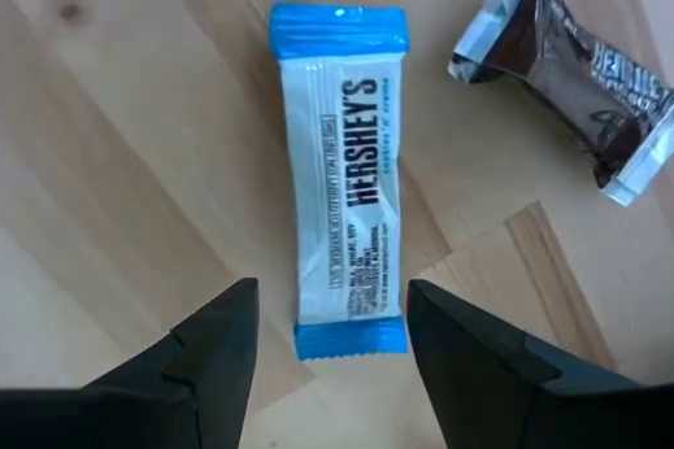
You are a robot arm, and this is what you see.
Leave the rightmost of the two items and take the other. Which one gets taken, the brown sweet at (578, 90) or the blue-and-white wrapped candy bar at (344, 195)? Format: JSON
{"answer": "the blue-and-white wrapped candy bar"}
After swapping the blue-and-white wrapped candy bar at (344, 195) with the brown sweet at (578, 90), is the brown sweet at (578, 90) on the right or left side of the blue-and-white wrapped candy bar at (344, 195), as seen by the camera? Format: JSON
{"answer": "left"}
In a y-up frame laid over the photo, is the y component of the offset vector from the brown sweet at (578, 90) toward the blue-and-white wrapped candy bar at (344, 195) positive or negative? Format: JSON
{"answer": "negative"}
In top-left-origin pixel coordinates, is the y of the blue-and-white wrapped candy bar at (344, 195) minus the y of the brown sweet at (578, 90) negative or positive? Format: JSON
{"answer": "positive"}
